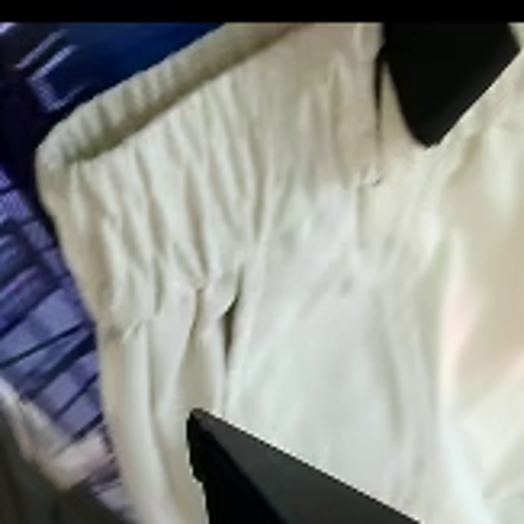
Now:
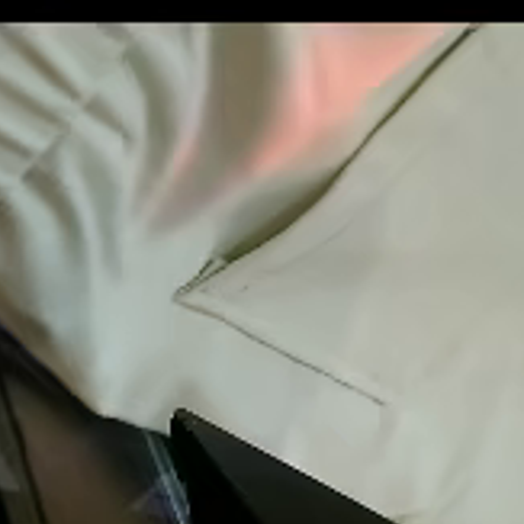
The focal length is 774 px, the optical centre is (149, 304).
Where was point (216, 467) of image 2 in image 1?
on the gripper
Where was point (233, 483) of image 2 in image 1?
on the gripper
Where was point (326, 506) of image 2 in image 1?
on the gripper
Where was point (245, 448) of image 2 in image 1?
on the gripper
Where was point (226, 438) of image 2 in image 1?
on the gripper
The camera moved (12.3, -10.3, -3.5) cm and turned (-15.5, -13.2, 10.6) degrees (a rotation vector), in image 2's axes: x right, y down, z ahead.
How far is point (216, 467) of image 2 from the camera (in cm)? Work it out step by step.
In image 1: it moves with the camera, so can't triangulate
Depth ≈ 13.6 cm
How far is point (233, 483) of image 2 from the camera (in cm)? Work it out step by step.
In image 1: it moves with the camera, so can't triangulate
Depth ≈ 12.9 cm
